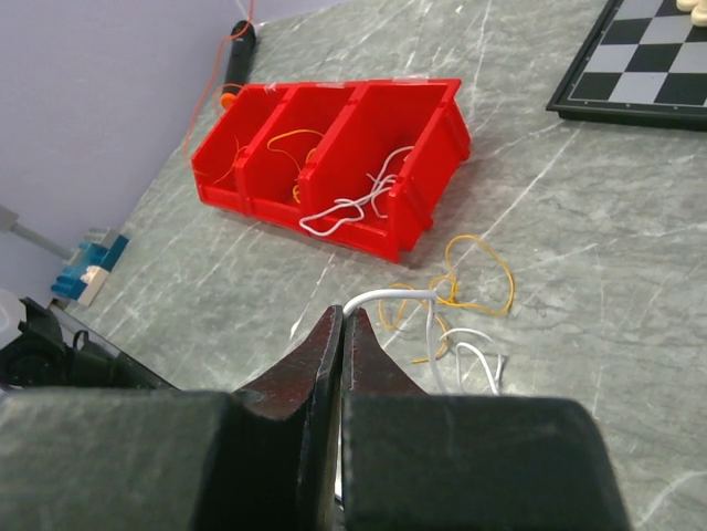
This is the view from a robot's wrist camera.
The point at (602,278) and the point at (270,89): which is further from the camera?
The point at (270,89).

Measure how far the point at (492,127) and the point at (96,383) are from each other. (in cm) No need to be exact.
56 cm.

Compare the depth of the point at (492,127) and the point at (393,17). Which is farther?
The point at (393,17).

depth from camera for the point at (96,383)
(in cm) No need to be exact.
54 cm.

